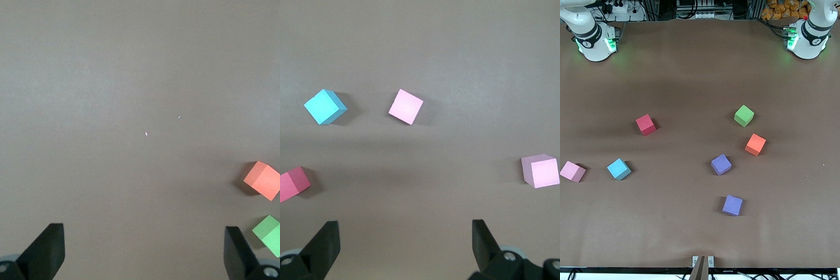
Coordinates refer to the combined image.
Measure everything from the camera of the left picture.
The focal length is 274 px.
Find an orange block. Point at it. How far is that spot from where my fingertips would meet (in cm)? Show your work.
Where the fingertips would meet: pixel (144, 239), depth ≈ 16.4 cm
Orange block: pixel (265, 181), depth ≈ 62.4 cm
Forward = object depth - fingertip depth = 62.4 - 16.4 = 46.0 cm
Right of the fingertips ≈ 24.8 cm
Down from the fingertips ≈ 4.0 cm
Distance = sqrt(forward^2 + right^2 + down^2) = sqrt(46.0^2 + 24.8^2 + 4.0^2) = 52.4 cm
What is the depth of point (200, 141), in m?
0.67
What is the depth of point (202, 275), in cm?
69.5
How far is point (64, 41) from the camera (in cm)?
65.0
